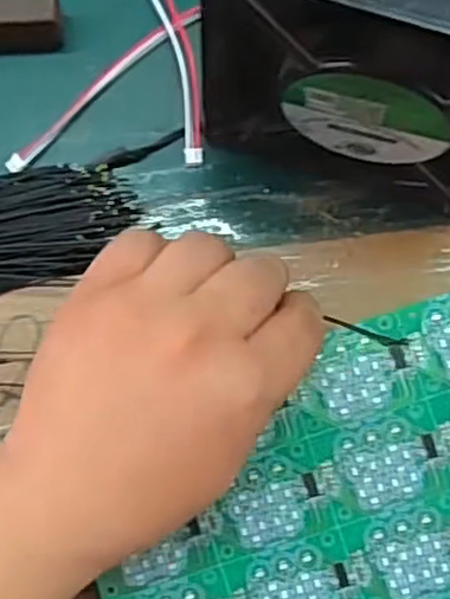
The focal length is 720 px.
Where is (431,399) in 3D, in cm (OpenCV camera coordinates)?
(8.3, 4.2, 29.5)

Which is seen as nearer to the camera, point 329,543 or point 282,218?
point 329,543

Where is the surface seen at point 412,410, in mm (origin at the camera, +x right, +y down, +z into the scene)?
(75, 46, 294)

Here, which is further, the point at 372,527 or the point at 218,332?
the point at 372,527

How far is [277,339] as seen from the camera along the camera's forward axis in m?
0.237

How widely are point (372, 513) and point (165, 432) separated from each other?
0.115 m

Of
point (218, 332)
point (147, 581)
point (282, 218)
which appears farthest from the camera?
point (282, 218)

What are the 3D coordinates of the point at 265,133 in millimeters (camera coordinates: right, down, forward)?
(15, -64, 300)

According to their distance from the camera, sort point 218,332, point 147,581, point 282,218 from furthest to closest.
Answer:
point 282,218, point 147,581, point 218,332

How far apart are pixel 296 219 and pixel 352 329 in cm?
5.6

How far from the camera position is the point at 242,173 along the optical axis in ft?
1.071

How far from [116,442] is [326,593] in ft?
0.400

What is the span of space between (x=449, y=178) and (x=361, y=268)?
4.8 cm

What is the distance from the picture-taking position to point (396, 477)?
28.9cm

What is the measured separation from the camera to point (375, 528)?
0.937 feet

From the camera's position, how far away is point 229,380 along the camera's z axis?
0.217 m

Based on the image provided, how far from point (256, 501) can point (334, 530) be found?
3.4cm

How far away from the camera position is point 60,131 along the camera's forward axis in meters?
0.326

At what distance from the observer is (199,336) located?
0.221 metres

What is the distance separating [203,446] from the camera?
0.219m

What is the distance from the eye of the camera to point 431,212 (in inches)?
12.69

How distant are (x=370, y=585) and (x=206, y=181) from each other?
0.184 meters

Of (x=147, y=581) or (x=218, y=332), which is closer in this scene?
(x=218, y=332)
